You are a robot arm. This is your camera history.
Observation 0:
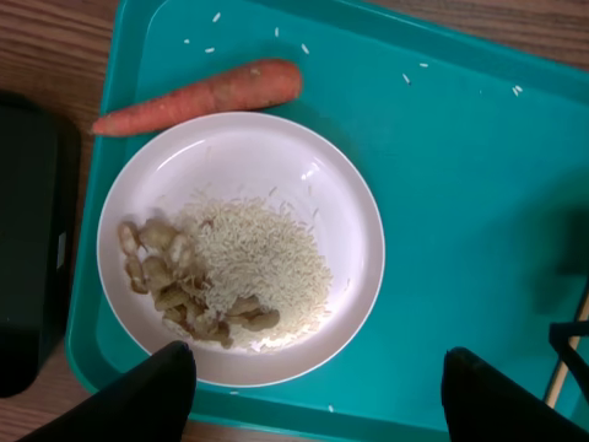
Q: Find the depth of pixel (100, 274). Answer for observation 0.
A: 25.9cm.
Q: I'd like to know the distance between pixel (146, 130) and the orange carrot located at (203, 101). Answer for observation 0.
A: 3.9cm.
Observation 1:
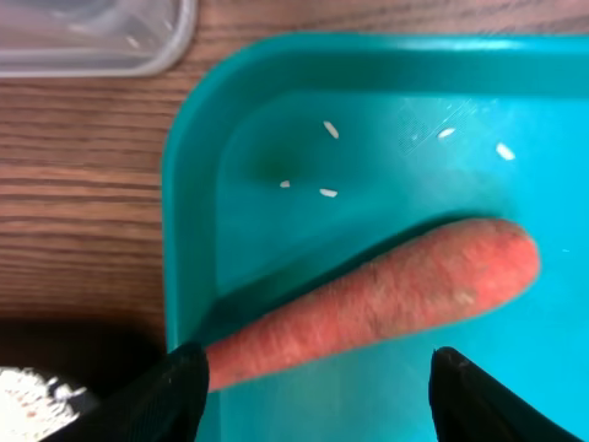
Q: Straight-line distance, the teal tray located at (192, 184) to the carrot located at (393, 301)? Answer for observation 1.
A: 7.5cm.
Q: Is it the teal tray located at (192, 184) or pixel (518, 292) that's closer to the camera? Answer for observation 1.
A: Pixel (518, 292).
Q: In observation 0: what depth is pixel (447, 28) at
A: 24.6cm.
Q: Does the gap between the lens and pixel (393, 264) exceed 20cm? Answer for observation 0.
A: Yes.
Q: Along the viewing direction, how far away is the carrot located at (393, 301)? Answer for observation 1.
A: 11.6cm.
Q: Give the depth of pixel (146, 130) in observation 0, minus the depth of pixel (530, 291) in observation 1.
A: 10.8cm.
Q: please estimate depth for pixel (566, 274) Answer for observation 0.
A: 29.3cm.
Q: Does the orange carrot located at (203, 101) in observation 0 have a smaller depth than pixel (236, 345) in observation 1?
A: No.
